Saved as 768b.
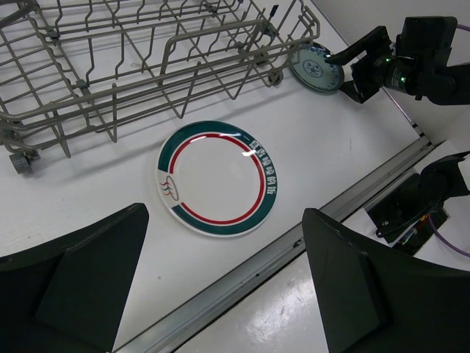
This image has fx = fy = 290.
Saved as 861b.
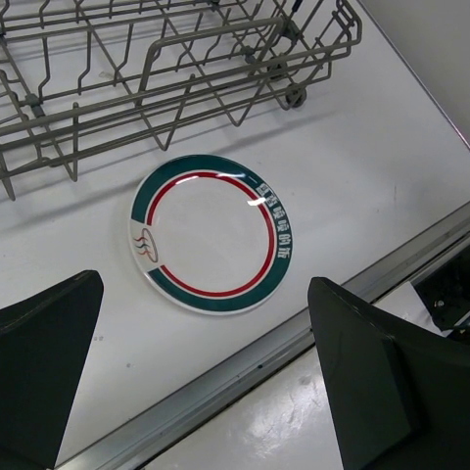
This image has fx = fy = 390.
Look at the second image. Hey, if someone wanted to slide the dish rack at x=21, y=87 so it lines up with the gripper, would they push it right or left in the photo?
right
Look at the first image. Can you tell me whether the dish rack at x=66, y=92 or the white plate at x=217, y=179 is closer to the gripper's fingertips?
the white plate
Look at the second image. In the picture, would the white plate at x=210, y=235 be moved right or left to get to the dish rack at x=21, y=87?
left
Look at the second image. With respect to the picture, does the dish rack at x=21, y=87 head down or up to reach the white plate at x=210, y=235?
down
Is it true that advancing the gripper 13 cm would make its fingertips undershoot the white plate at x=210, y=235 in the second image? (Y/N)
Y
